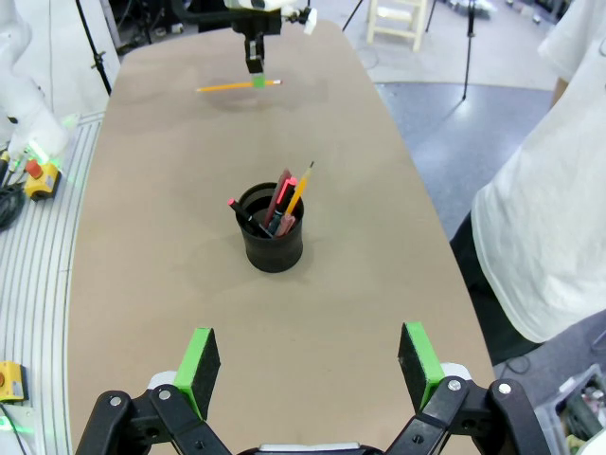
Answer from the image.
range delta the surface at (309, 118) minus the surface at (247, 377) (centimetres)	22.5
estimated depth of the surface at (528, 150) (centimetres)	48.4
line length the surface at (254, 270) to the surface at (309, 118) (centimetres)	32.2
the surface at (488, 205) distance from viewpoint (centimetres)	60.0
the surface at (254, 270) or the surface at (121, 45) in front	surface at (254, 270)
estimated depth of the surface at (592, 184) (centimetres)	34.5
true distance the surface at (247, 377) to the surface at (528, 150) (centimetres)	56.3
